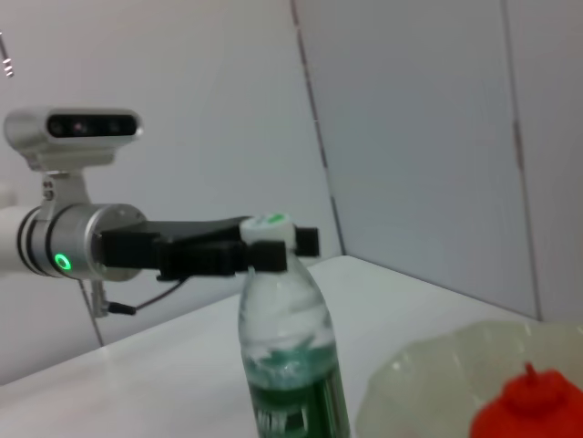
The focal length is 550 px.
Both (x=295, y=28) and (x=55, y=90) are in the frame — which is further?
(x=295, y=28)

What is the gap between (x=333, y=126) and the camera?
2.751 feet

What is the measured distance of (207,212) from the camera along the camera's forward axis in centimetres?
82.9

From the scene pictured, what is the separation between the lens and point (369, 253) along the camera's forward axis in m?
0.865

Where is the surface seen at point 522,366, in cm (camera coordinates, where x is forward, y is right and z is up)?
(45.7, 18.4, -12.0)

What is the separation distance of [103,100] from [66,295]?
10.68 inches

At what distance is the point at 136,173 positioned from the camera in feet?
2.555

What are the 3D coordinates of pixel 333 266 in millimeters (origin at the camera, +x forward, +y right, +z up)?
(886, 58, -75)

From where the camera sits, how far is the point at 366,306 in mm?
715

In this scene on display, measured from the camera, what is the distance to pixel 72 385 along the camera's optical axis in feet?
2.246

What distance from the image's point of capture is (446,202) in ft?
2.149

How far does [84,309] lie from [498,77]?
0.611m

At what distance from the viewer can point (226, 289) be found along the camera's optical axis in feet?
2.841

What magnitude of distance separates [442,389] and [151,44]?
1.910 ft

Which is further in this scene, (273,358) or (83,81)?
(83,81)

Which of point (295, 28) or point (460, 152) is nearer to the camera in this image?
point (460, 152)

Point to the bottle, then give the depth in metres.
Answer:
(287,365), 0.321 metres

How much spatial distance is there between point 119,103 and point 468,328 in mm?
540
